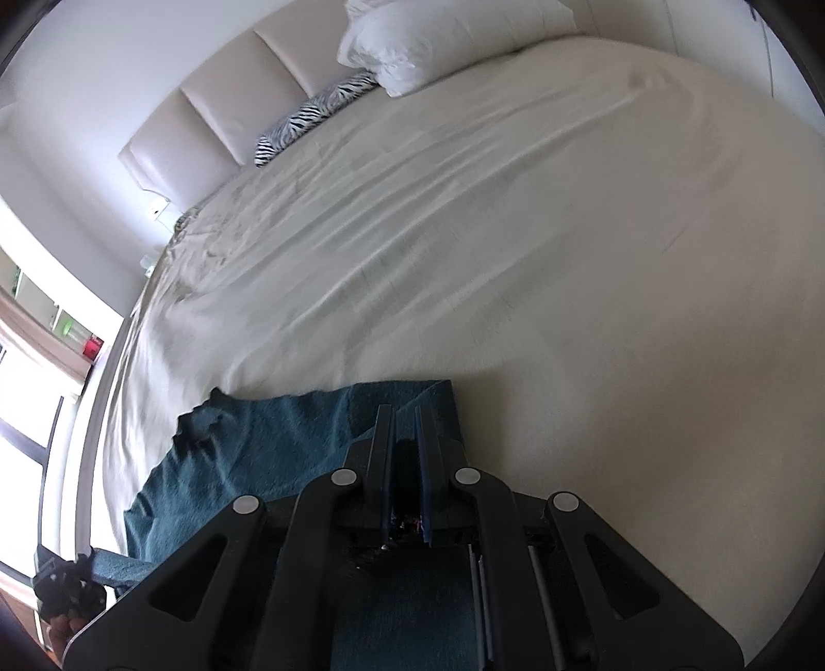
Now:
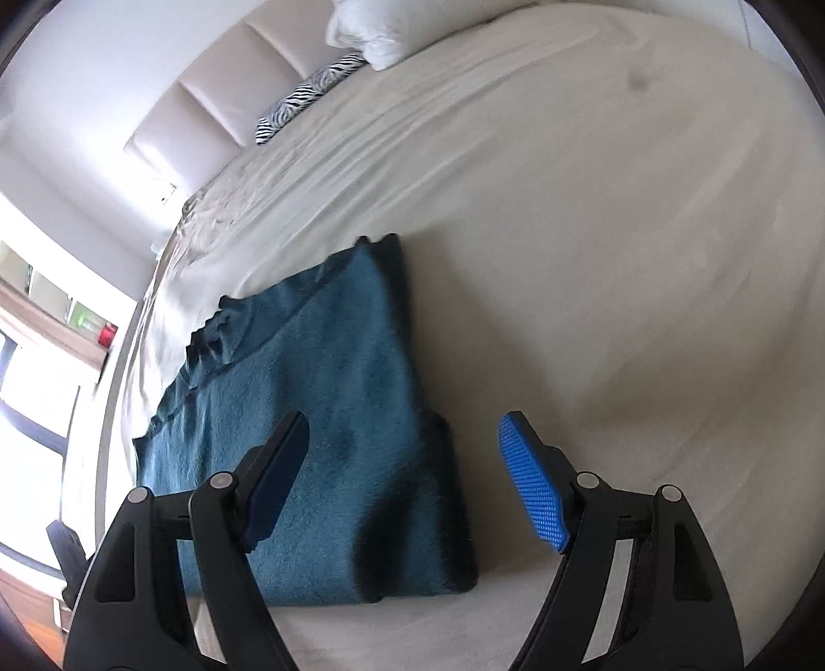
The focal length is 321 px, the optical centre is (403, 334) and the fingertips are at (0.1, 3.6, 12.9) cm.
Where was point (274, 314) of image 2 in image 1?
[279, 436]
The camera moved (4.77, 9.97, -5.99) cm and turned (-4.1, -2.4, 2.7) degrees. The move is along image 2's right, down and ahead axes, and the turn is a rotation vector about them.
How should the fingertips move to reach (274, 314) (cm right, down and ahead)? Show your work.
In image 1: (279, 436)
Lens distortion: too large to triangulate
Estimated depth ≈ 31.8 cm
Right of the camera ≈ -13.6 cm
Down from the camera ≈ -2.1 cm
From the fingertips = (right, down, depth) − fingertips = (-13.6, -2.1, 31.8) − (0.1, 3.6, 12.9) = (-13.7, -5.7, 18.9) cm
Is that point where the fingertips would close? no
